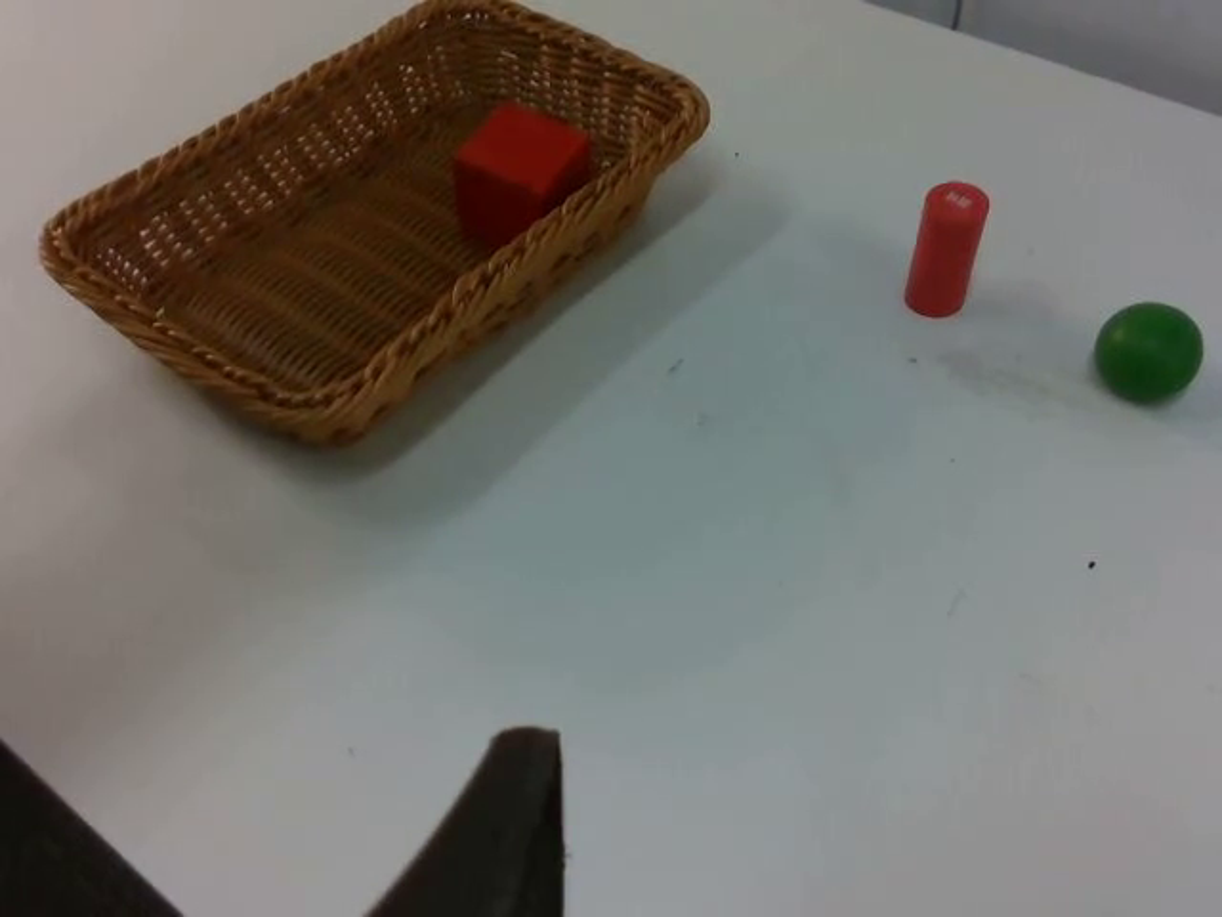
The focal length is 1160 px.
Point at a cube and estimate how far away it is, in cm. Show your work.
Position in the image: (520, 167)
Endpoints: (458, 215), (568, 123)
Size in the image = sqrt((568 - 458)^2 + (215 - 123)^2) = 143 px
Actual size ≈ 7.1 cm
Distance = focal length * actual size / size in the image = 1160 * 7.1 / 143 = 57.6 cm
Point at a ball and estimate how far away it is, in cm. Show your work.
Position in the image: (1146, 352)
Endpoints: (1131, 403), (1164, 305)
Size in the image = sqrt((1164 - 1131)^2 + (403 - 305)^2) = 103 px
Actual size ≈ 4.5 cm
Distance = focal length * actual size / size in the image = 1160 * 4.5 / 103 = 50.7 cm
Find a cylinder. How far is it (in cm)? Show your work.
Position in the image: (946, 251)
Endpoints: (929, 315), (962, 184)
Size in the image = sqrt((962 - 929)^2 + (315 - 184)^2) = 135 px
Actual size ≈ 6.5 cm
Distance = focal length * actual size / size in the image = 1160 * 6.5 / 135 = 55.9 cm
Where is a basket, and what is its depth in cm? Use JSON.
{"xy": [212, 191], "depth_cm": 58.3}
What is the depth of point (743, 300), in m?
0.589
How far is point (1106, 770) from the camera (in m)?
0.418
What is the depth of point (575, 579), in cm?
47.9
